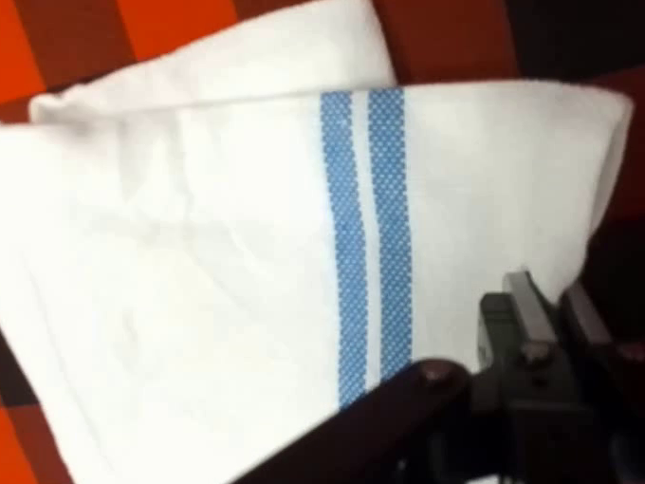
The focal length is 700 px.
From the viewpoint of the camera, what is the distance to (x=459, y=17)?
0.642 ft

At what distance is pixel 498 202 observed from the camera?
0.570 feet

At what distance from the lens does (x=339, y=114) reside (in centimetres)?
19.1

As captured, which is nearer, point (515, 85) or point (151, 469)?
point (515, 85)

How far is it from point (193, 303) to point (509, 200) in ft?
0.35

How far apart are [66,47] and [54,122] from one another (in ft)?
0.10

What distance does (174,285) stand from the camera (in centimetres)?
22.8

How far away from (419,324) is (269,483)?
10.6 centimetres

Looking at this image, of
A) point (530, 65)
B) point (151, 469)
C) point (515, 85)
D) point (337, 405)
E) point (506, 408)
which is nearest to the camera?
point (506, 408)

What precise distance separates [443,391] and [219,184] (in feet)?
0.39

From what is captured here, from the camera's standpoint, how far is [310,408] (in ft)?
0.72

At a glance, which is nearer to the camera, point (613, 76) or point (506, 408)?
point (506, 408)

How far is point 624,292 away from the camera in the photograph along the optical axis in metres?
0.20

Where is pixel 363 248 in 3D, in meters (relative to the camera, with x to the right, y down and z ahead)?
(0.012, 0.002, 0.196)

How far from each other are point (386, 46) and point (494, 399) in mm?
122

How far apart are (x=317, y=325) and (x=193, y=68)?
8.8 cm

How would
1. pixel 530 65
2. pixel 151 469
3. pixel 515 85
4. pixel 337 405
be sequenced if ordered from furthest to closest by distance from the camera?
pixel 151 469
pixel 337 405
pixel 530 65
pixel 515 85

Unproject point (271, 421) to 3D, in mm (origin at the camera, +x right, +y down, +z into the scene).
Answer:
(-16, 58, 228)

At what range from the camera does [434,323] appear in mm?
193

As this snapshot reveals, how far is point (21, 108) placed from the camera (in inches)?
10.58

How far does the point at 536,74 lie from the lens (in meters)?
0.19

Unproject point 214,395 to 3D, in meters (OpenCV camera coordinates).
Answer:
(-0.035, 0.050, 0.234)

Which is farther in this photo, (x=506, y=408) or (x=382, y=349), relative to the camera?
(x=382, y=349)
